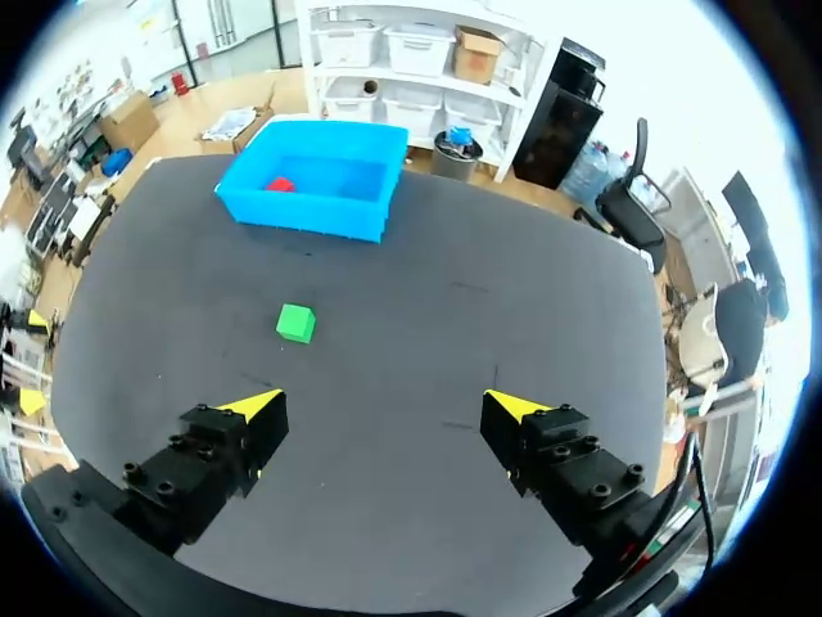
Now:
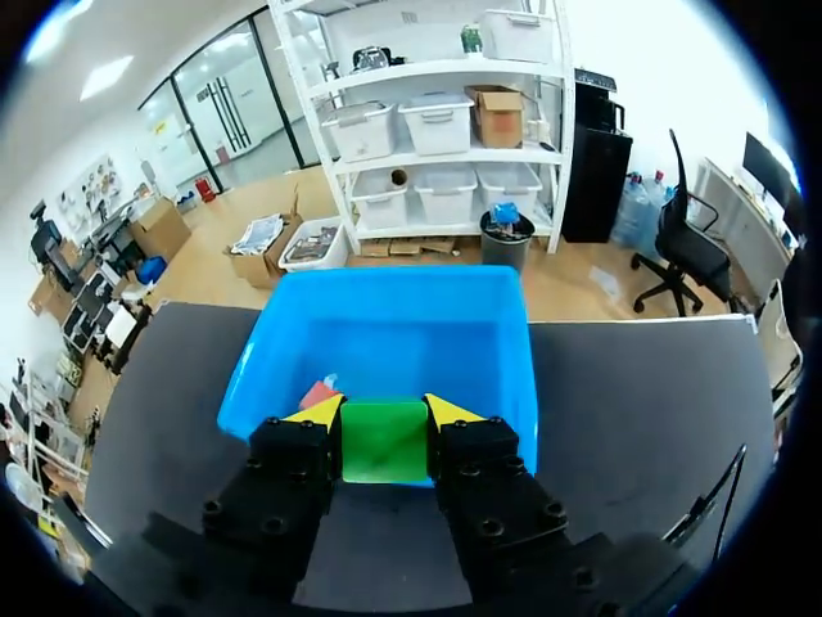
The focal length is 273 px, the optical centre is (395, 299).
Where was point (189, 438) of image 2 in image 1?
[175, 238]
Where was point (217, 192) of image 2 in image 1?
[192, 86]
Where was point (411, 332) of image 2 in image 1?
[346, 165]
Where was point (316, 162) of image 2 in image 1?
[297, 64]
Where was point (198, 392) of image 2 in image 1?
[188, 207]
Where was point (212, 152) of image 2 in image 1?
[193, 47]
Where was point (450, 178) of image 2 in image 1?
[417, 96]
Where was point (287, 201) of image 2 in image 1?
[261, 96]
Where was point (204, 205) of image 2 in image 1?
[177, 98]
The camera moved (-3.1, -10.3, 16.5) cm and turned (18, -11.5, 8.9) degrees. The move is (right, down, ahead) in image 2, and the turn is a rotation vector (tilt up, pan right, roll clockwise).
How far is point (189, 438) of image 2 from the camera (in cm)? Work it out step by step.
Match in image 1: (175, 238)
Lens distortion: too large to triangulate
Depth by eye ≈ 22.5 cm
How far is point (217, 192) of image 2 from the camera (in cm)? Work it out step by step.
Match in image 1: (192, 86)
Lens distortion: too large to triangulate
Depth by eye ≈ 311.3 cm
